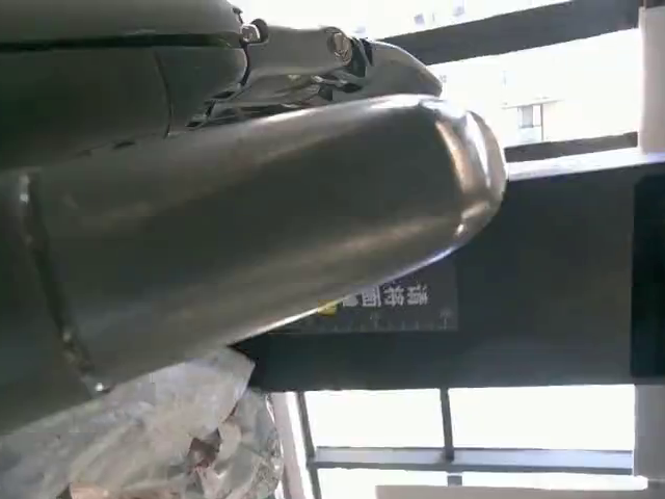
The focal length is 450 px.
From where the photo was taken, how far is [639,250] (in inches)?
10.73

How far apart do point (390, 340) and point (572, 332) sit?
116 mm

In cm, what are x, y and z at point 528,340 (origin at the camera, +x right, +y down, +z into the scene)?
(12.8, 6.0, 29.4)

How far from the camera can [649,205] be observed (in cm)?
26.8

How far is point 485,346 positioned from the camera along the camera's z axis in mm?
300

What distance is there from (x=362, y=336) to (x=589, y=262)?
15.4 centimetres

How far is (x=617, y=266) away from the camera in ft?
0.907

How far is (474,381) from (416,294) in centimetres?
7.1

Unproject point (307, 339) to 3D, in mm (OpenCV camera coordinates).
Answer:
(-19, 67, 330)

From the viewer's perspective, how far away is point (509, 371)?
0.299 meters

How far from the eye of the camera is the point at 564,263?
28.2cm

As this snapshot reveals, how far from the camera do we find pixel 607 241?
27.6cm

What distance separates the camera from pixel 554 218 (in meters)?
0.279

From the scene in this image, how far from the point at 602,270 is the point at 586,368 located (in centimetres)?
6.4

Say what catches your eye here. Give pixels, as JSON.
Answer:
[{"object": "parcel", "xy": [171, 446]}]
